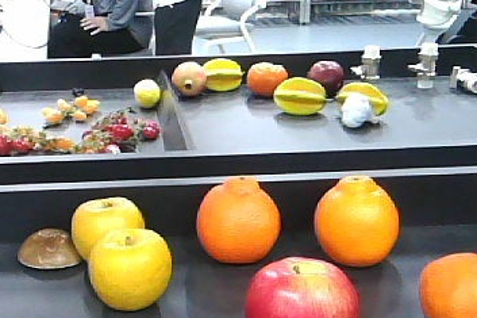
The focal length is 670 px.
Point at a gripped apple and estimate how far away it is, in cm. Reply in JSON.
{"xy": [303, 301], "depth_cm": 54.9}
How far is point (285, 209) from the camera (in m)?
0.836
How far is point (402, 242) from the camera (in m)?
0.820
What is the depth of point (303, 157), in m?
0.931
